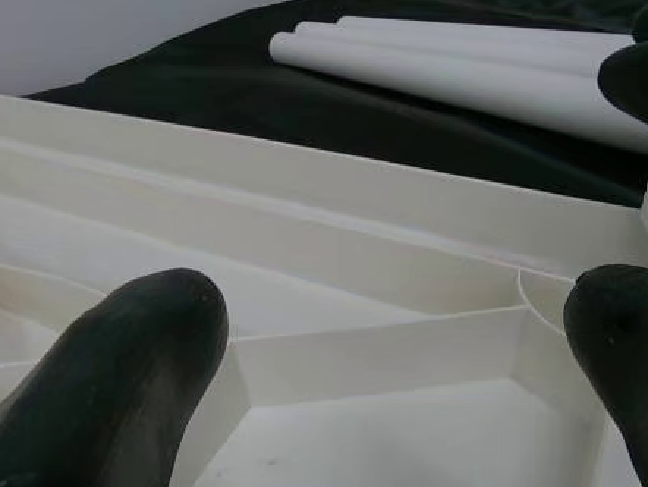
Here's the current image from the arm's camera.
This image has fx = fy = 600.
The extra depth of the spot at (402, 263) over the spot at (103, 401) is 17.4 cm.
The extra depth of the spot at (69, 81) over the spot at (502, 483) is 35.9 cm.
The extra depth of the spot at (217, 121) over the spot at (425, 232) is 9.5 cm.
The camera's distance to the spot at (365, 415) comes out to 18.8 cm.
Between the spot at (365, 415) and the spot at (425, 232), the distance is 11.0 cm.
